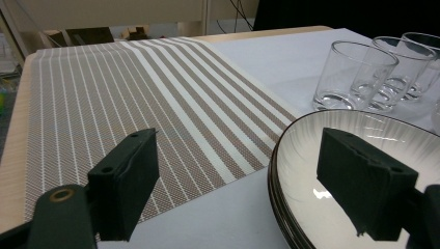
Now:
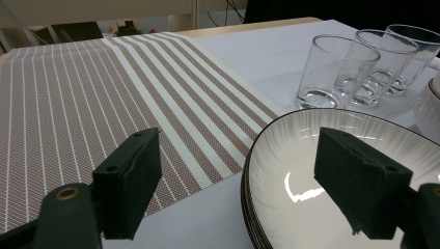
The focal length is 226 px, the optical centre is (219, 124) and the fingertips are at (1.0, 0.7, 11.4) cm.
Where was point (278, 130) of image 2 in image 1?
[301, 129]
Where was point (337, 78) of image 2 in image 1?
[353, 83]
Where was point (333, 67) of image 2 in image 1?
[349, 73]
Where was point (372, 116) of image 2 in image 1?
[391, 118]
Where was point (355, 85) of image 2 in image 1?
[371, 91]
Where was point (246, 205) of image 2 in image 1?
[276, 196]
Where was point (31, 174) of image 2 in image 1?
[47, 171]
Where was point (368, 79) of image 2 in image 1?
[383, 85]
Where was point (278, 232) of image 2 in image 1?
[307, 224]
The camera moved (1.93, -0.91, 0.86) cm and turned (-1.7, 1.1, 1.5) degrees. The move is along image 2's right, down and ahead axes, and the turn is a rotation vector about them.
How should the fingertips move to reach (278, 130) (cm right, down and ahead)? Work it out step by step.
Same point in image 1: (301, 129)
Lens distortion: small
Without the rotation = (301, 129) rotated by (1.7, -1.1, -1.5) degrees = (296, 120)
Parallax in x = 296 − 278 = 18 px
Pixels from centre = 296 − 219 = 77 px
Depth = (focal length × move right − pixels from centre × move ahead) ÷ parallax = (226 × 1.93 − 77 × 0.86) ÷ 18 = (436.18 − 66.22) ÷ 18 = 369.96 ÷ 18 = 20.6 cm
Right of the camera = (x − centre x) × depth ÷ focal length = (278 − 219) × 20.6 ÷ 226 = 5.4 cm
Down from the camera = (y − centre y) × depth ÷ focal length = (130 − 124) × 20.6 ÷ 226 = 0.5 cm
From the fingertips = (right, down, depth) − fingertips = (5.4, 0.5, 20.6) − (1.0, 0.7, 11.4) = (4.4, -0.2, 9.2) cm
Between the fingers? no
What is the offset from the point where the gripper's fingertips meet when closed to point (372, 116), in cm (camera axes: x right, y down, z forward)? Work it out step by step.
Same point in image 1: (391, 118)
Lens distortion: small, but the point shifts too little to triangulate reliably
Depth ≈ 21.2 cm
Right of the camera ≈ 14.5 cm
Down from the camera ≈ -0.8 cm
From the fingertips = (right, down, depth) − fingertips = (14.5, -0.8, 21.2) − (1.0, 0.7, 11.4) = (13.5, -1.5, 9.8) cm
Between the fingers? no
